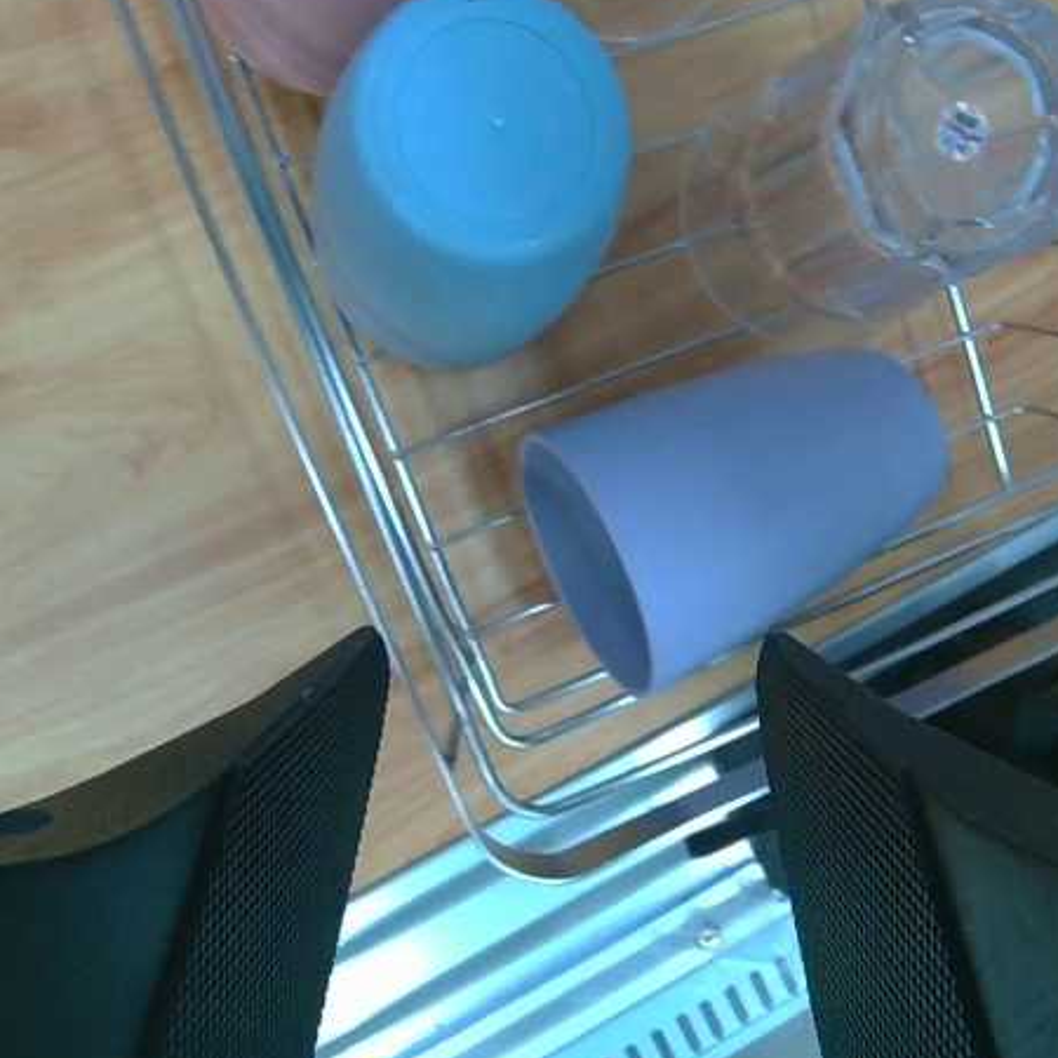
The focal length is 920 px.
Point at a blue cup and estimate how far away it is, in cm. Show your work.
Location: (476, 128)
Edge pixels: (325, 117), (613, 233)
Span in pixels = sqrt((613 - 325)^2 + (233 - 117)^2) = 310 px
Actual span ≈ 5.9 cm
Distance from the camera = focal length * actual span / span in pixels = 920 * 5.9 / 310 = 17.5 cm
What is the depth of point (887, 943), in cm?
8.9
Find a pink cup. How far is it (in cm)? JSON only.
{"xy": [292, 22], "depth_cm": 21.5}
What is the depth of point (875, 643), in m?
0.34
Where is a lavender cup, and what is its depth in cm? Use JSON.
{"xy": [706, 504], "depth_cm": 22.1}
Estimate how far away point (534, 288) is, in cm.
18.8
